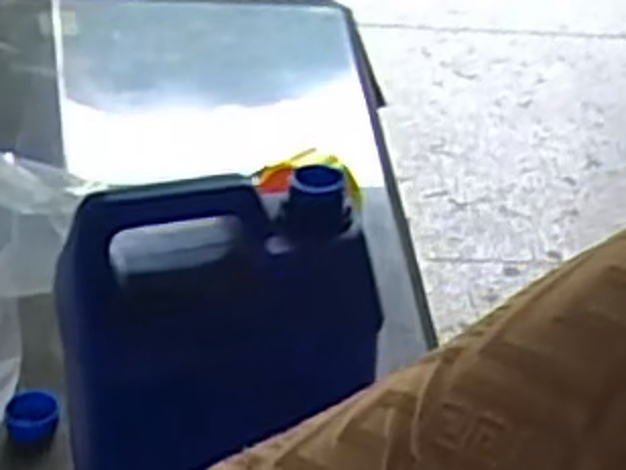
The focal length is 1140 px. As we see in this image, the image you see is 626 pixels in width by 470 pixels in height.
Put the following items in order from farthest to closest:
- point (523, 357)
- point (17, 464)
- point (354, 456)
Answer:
point (17, 464) > point (354, 456) > point (523, 357)

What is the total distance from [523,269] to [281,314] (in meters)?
2.08

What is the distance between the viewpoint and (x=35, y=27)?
4.989 ft

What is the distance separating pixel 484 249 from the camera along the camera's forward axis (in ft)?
8.92

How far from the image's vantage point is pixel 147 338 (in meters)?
0.66

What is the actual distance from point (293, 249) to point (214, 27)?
110.3 cm

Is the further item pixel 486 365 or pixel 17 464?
pixel 17 464

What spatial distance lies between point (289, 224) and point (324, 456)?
0.39 m

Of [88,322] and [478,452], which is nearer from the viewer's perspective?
[478,452]

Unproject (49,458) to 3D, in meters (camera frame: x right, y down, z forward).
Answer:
(-0.195, 0.166, 0.857)

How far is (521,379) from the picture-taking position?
0.24 m

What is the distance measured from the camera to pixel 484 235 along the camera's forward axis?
277.2cm

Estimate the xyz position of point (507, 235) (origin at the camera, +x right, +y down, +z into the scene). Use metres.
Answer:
(0.475, 0.000, 2.777)

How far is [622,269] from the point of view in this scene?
0.24m

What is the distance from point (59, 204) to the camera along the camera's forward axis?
1.09 m

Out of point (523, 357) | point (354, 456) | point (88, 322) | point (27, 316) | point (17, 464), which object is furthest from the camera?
point (27, 316)

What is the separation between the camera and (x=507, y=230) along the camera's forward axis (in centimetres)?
279.9

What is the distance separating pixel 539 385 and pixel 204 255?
44.4 cm

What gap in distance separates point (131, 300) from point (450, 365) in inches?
16.27

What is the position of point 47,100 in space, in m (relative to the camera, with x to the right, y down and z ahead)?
(-0.333, -0.168, 1.457)

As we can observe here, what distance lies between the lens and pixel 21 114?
1456 millimetres

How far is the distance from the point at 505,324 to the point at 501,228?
2581 millimetres

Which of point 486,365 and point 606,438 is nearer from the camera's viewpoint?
point 606,438
